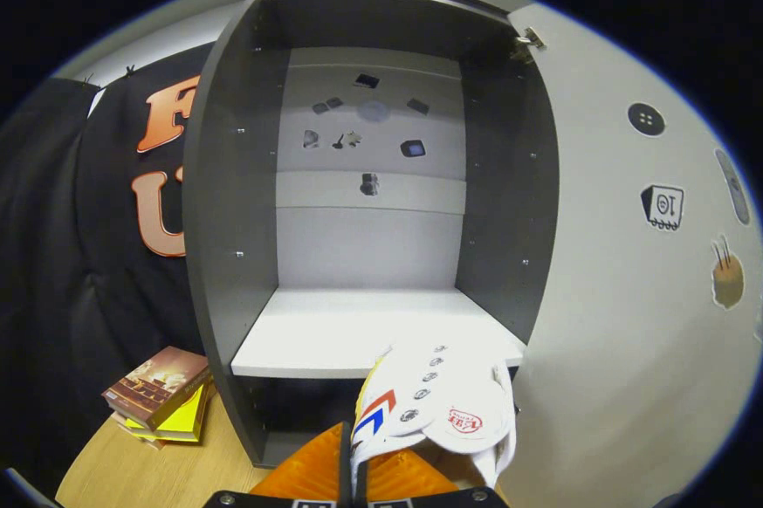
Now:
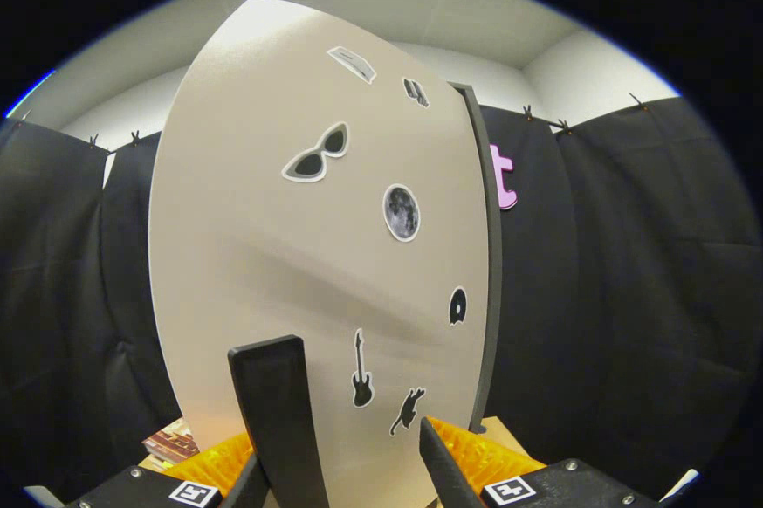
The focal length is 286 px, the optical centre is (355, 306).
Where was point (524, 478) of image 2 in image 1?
on the gripper
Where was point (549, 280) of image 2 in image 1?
hidden
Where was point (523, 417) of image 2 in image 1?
hidden
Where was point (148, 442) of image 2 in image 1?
[109, 393]
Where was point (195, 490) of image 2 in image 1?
on the gripper
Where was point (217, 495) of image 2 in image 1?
on the gripper
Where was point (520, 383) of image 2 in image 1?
hidden
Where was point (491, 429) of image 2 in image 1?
hidden
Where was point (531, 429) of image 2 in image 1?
hidden
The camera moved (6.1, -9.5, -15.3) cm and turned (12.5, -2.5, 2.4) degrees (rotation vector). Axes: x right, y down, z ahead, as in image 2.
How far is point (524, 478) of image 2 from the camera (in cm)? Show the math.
Match in image 1: it moves with the camera, so can't triangulate
Depth ~ 6.6 cm
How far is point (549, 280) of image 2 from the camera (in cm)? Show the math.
Match in image 1: hidden, so can't triangulate
Depth ~ 84.7 cm
